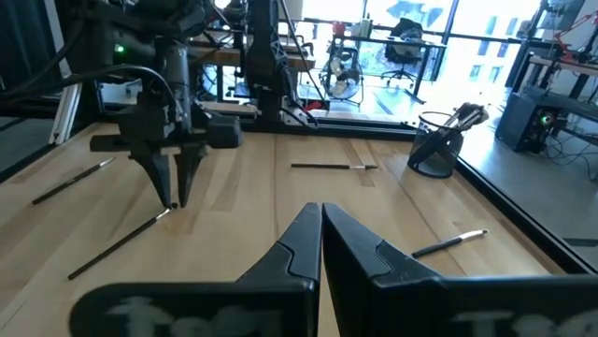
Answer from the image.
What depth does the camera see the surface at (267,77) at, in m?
0.598 metres

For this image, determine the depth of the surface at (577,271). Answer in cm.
35.6 centimetres

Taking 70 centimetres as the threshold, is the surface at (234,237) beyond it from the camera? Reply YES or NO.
NO

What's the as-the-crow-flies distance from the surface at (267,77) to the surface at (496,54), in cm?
433.6 centimetres

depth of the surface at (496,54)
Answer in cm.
383.9 centimetres

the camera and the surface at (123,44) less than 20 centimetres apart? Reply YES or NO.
NO

